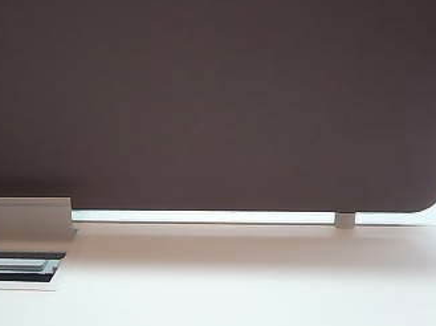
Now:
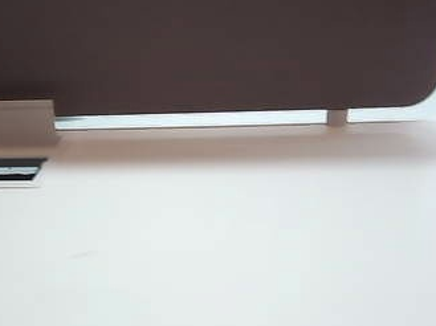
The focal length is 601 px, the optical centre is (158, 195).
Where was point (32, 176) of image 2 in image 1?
[49, 277]
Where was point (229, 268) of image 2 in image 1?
out of view
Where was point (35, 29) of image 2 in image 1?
[55, 131]
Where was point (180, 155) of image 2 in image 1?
[192, 257]
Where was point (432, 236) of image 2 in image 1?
out of view
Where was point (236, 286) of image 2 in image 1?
out of view
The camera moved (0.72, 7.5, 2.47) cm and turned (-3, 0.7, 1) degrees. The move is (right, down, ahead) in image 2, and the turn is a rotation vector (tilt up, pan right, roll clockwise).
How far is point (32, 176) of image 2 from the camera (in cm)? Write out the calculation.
Same point in image 1: (49, 277)
Lens distortion: small
Corrected for the turn = (49, 277) rotated by (3, -0.7, -1) degrees = (43, 247)
Parallax in y = 247 - 176 = 71 px
Pixels from centre = 247 - 195 = 52 px
Depth = (focal length · move down - pixels from centre · move ahead) / parallax = (601 · 7.5 - 52 · 2.47) / 71 = (4507.5 - 128.44) / 71 = 4379.06 / 71 = 61.7 cm
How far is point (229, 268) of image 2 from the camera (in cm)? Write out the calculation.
Same point in image 1: out of view, so can't triangulate
Depth ≈ 45.3 cm
